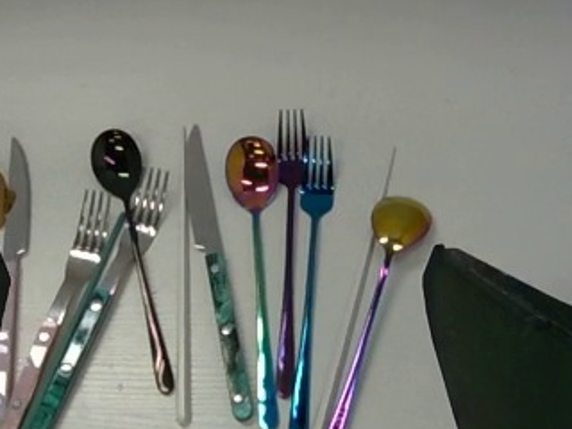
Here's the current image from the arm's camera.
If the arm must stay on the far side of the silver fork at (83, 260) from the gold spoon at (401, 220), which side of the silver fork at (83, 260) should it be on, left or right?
Left
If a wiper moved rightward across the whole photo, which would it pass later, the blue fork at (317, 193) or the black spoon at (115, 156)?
The blue fork
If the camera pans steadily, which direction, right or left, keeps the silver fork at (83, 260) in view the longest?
Left
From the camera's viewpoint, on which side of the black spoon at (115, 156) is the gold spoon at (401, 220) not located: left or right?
Left
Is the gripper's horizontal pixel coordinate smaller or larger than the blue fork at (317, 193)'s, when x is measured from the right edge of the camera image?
Larger
